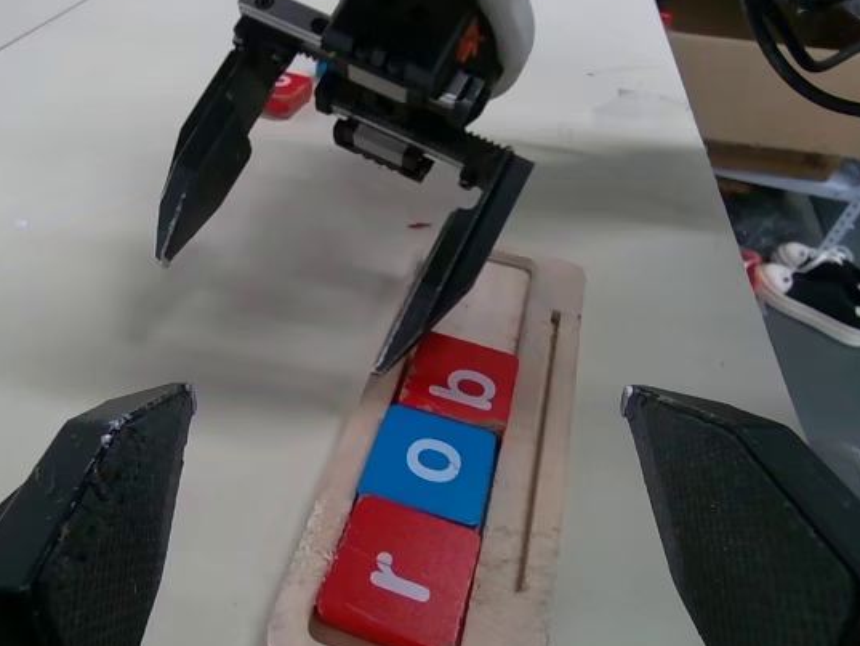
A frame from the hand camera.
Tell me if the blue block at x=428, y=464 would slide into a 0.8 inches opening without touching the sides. No.
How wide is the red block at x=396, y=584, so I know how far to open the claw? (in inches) Roughly 1.2 inches.
